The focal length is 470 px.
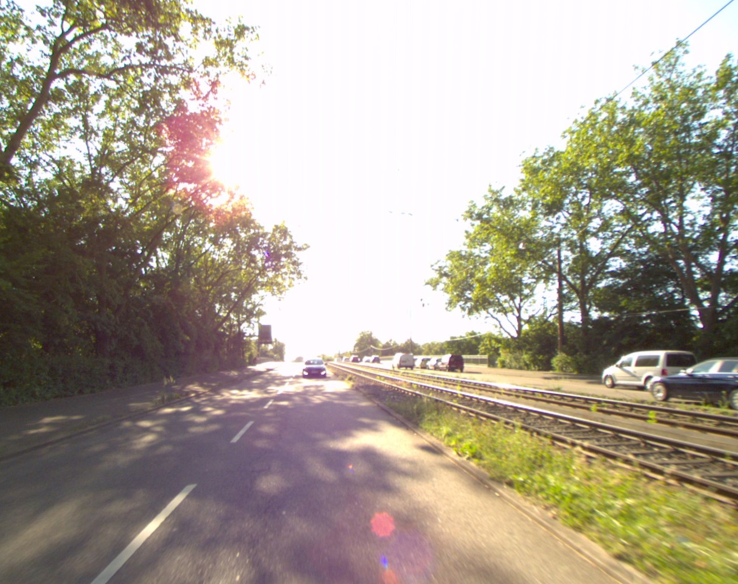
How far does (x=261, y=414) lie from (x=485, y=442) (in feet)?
25.9

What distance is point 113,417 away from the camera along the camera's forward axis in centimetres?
1231

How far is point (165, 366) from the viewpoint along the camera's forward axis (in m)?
28.8

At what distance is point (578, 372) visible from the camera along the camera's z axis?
37.1 meters

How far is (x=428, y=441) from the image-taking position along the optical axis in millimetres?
8535

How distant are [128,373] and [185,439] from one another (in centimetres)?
1590

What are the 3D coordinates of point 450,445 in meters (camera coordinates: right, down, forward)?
(1.30, 2.59, 7.84)

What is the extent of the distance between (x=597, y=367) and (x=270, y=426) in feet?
99.4

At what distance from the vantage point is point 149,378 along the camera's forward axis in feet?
83.4

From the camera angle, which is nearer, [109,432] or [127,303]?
[109,432]

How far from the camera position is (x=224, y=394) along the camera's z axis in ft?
67.9

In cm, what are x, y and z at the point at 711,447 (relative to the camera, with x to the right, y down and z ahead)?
(538, 254, 803)

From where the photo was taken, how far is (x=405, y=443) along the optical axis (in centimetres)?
890

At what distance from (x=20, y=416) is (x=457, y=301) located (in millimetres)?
37779

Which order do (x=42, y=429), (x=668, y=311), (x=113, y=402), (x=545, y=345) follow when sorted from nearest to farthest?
(x=42, y=429), (x=113, y=402), (x=668, y=311), (x=545, y=345)

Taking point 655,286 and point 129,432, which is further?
point 655,286

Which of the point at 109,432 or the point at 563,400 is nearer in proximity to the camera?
the point at 109,432

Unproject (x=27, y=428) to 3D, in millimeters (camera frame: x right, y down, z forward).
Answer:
(-8262, 3216, 10042)

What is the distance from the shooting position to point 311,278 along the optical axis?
44.6 meters

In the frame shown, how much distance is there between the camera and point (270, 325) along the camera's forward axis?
69485mm

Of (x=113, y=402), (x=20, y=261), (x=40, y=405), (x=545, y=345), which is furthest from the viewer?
(x=545, y=345)

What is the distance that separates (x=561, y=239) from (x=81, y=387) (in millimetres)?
31886

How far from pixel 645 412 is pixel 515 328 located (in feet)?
122
